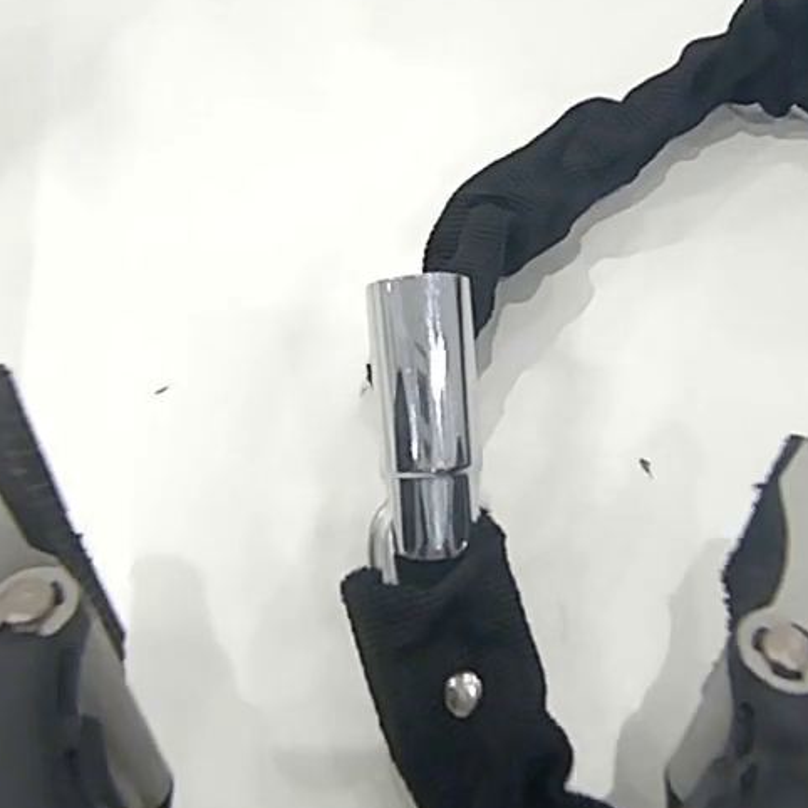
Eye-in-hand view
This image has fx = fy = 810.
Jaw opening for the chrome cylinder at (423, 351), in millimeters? 16 millimeters.
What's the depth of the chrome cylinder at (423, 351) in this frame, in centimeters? 13.6 centimeters.
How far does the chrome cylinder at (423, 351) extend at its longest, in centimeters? 4.8 centimeters.
